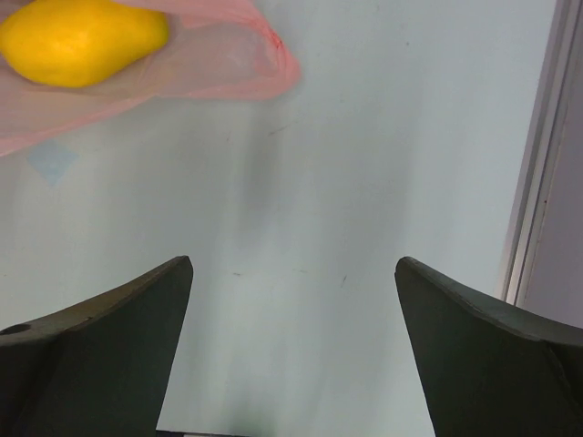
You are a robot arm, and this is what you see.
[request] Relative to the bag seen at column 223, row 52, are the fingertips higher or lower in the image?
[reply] Lower.
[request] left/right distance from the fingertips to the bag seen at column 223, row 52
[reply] Left by 6.2 centimeters.
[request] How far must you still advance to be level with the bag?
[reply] 22.8 centimeters.
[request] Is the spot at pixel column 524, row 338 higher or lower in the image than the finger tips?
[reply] Lower.
